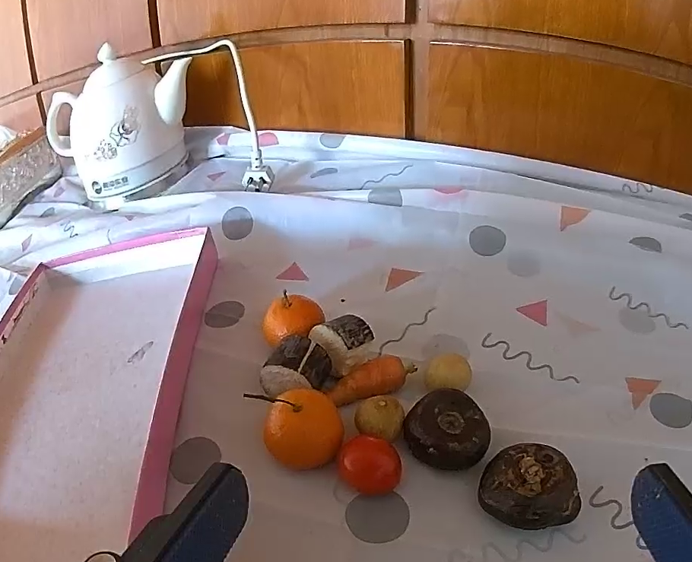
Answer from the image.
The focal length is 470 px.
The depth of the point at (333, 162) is 53.3 centimetres.
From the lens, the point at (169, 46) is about 58.1 centimetres away.
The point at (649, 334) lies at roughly 28.1 centimetres from the camera.
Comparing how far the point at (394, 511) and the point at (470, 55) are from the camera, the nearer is the point at (394, 511).
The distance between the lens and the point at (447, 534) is 19.0 centimetres.
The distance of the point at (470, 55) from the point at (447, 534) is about 44.1 centimetres.
